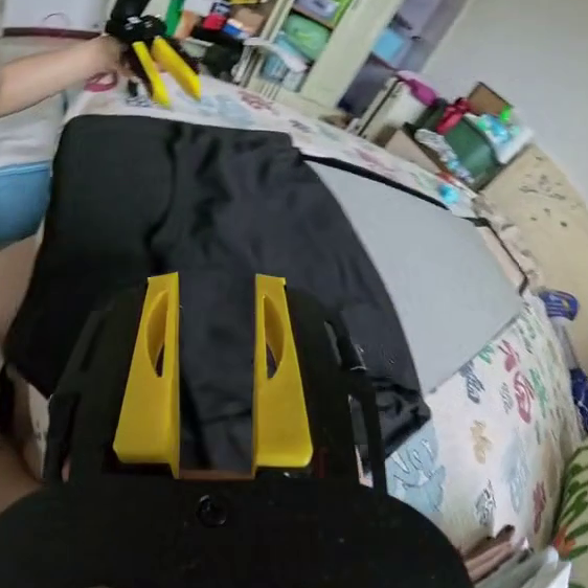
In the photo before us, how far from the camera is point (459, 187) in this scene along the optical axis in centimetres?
235.2

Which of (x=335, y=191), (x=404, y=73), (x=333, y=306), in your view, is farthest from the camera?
(x=404, y=73)

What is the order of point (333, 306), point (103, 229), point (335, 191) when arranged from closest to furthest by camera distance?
1. point (103, 229)
2. point (333, 306)
3. point (335, 191)

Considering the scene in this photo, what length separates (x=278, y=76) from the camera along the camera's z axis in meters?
3.131

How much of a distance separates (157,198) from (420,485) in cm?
63.8

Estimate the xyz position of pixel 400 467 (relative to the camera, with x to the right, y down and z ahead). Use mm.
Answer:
(186, 274, 430)

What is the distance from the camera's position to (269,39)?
2578 millimetres

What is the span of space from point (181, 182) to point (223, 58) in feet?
10.979

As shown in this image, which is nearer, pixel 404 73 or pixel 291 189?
pixel 291 189

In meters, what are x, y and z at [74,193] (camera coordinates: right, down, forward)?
(-0.308, -0.149, 0.326)

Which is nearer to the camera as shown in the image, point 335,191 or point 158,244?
point 158,244

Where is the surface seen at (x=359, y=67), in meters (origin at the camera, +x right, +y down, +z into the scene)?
(1.038, -2.871, 3.205)

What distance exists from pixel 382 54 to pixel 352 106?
878 millimetres

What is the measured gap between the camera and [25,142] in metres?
0.653

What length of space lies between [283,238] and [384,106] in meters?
3.413

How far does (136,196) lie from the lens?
0.381 m

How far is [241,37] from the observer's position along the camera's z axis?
2.481 metres

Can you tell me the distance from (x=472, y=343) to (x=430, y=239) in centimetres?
40.9

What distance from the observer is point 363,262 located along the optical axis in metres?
0.633

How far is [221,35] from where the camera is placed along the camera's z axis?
98.91 inches

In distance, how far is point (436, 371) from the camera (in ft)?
1.962

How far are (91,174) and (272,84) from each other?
3.617 meters
